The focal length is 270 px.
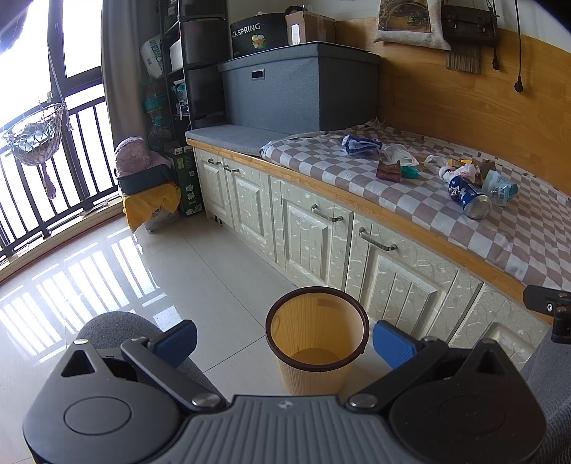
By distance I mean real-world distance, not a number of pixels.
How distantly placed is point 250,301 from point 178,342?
932 mm

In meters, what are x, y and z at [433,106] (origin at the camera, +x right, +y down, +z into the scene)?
(0.568, -0.589, 0.776)

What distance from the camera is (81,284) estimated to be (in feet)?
3.784

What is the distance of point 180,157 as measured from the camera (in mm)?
1379

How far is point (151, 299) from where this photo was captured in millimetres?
1062

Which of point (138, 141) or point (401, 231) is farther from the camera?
point (138, 141)

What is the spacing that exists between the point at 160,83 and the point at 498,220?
1.928m

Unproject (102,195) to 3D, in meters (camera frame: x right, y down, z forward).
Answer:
(-1.408, -0.503, 1.658)

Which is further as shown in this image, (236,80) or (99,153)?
(99,153)

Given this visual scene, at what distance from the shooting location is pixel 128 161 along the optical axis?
1201 mm

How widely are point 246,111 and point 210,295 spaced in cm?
86.7

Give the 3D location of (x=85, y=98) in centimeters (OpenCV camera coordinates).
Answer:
(-138.5, -112.7, 119.5)

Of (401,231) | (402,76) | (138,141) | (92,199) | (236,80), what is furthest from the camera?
(92,199)

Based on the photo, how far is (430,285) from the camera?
52.7cm

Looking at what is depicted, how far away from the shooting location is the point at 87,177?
1.517 metres

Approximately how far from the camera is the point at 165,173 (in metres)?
1.351

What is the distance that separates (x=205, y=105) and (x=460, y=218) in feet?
4.452

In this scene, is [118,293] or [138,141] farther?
[138,141]

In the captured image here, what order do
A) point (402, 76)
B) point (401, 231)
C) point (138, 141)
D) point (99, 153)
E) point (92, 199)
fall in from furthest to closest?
point (92, 199), point (99, 153), point (138, 141), point (402, 76), point (401, 231)

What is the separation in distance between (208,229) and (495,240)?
1.382 meters

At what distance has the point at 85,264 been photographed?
4.253 feet

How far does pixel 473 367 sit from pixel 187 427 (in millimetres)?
84

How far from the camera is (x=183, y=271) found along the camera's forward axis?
3.930 ft
